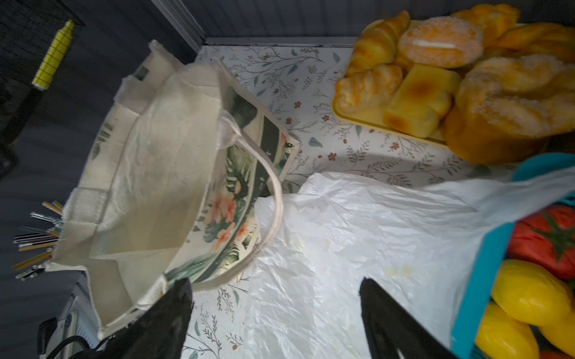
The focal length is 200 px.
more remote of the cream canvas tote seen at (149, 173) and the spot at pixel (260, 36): spot at pixel (260, 36)
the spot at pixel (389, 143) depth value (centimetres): 35.9
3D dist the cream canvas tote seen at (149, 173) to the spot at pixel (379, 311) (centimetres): 33.1
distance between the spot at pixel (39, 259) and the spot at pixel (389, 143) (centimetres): 69.8
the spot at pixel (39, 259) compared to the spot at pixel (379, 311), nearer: spot at pixel (379, 311)
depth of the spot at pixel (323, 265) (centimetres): 30.4
